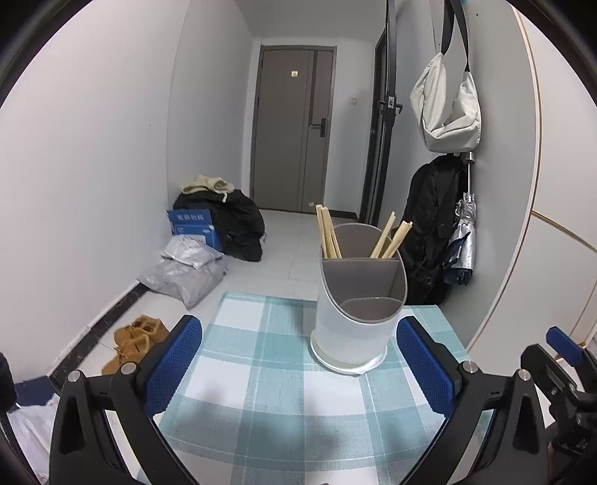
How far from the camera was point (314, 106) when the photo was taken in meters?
2.089

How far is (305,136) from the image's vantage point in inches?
88.75

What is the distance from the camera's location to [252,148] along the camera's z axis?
2344 millimetres

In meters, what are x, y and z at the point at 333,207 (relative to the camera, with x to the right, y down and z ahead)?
(0.404, -0.540, 2.563)

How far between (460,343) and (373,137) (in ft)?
6.843

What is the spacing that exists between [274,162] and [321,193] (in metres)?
0.625

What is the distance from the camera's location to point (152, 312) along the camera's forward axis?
89.9 cm

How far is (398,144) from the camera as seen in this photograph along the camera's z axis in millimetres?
1029

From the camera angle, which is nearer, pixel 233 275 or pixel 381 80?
pixel 233 275

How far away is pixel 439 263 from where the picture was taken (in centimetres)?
50.6

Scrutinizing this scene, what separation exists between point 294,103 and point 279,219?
51.10 inches

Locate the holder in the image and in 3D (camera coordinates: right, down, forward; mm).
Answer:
(356, 321), at (63, 72, 236)

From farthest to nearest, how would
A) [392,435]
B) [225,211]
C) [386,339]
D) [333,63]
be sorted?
1. [333,63]
2. [225,211]
3. [386,339]
4. [392,435]

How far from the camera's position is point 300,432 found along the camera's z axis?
0.651 feet

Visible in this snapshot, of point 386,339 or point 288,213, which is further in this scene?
point 288,213

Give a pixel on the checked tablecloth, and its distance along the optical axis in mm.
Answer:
(261, 373), 273 mm

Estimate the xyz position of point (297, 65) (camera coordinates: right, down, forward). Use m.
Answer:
(-0.012, -2.071, 1.882)

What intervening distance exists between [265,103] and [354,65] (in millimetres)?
1082

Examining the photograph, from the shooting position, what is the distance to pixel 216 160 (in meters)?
1.752
